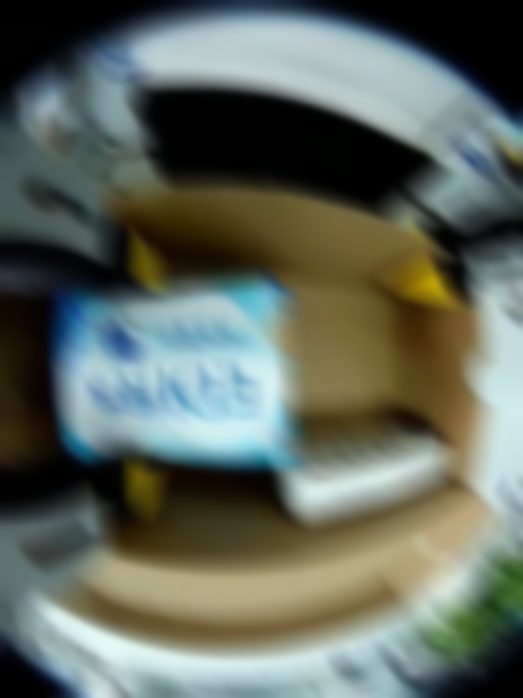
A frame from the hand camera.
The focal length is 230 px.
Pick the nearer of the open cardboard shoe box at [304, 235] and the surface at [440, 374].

Looks like the open cardboard shoe box at [304, 235].

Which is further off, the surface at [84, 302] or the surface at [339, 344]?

The surface at [339, 344], it's more distant.

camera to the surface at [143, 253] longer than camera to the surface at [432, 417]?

no

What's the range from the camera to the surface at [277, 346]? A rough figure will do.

Estimated at 10 centimeters.

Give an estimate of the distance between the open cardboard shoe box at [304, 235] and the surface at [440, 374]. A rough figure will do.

Around 14 centimeters, point to point.

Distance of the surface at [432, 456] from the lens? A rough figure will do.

11 centimeters from the camera.

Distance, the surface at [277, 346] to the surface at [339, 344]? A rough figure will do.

Roughly 9 centimeters.

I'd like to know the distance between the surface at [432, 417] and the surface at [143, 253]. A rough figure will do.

Around 21 centimeters, point to point.

